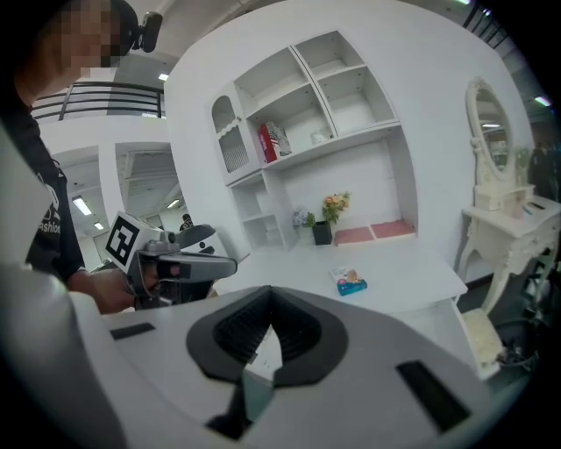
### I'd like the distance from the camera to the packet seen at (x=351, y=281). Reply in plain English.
From the lens, the packet seen at (x=351, y=281) is about 378mm away.

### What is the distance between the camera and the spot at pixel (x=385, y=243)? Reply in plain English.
The depth at the spot at pixel (x=385, y=243) is 516mm.

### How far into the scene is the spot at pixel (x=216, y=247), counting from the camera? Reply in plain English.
The distance from the camera to the spot at pixel (x=216, y=247) comes out to 1115mm.

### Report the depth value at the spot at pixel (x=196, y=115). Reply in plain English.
The camera sees the spot at pixel (x=196, y=115) at a depth of 1042mm.

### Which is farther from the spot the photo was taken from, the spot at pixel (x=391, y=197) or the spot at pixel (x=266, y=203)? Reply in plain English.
Comparing the spot at pixel (x=266, y=203) and the spot at pixel (x=391, y=197), the more distant object is the spot at pixel (x=266, y=203).

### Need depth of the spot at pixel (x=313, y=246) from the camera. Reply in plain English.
The z-distance from the camera to the spot at pixel (x=313, y=246) is 759mm.

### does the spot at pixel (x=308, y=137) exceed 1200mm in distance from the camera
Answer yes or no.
No.

